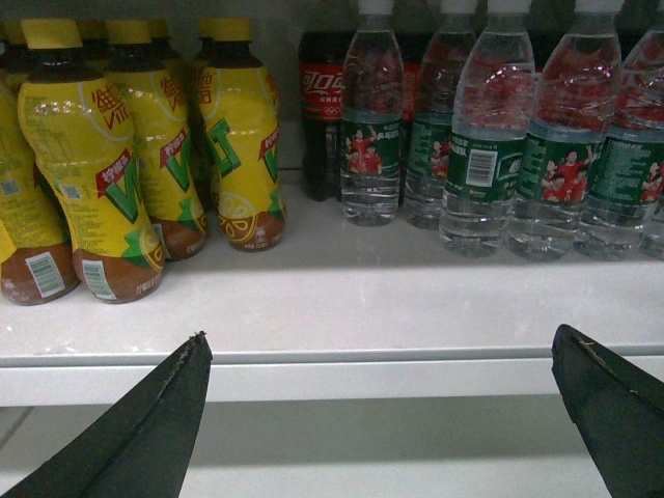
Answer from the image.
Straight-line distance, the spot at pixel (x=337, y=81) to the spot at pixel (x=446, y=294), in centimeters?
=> The distance is about 25.0 cm.
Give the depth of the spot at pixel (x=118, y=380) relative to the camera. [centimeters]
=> Maybe 28.8 cm.
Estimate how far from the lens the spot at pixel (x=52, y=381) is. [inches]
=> It's 11.2 in away.
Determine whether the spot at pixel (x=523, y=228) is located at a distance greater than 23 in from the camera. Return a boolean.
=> false
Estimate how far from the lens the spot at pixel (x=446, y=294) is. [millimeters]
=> The depth is 355 mm.
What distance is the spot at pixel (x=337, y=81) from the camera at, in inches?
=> 17.1 in or so.
